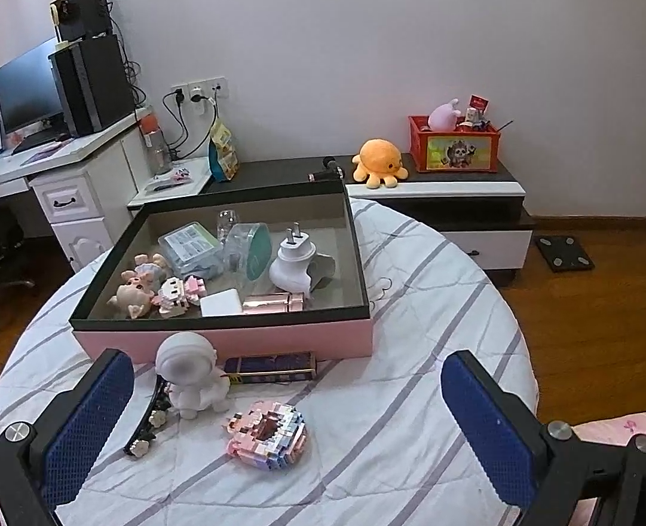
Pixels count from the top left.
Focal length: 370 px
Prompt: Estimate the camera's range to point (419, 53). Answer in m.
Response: Roughly 1.23 meters.

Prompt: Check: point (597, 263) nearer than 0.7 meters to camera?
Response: No.

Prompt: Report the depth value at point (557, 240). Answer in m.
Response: Roughly 1.53 meters.

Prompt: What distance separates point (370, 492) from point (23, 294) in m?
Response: Roughly 2.13 meters.

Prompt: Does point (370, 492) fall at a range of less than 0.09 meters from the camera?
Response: No.

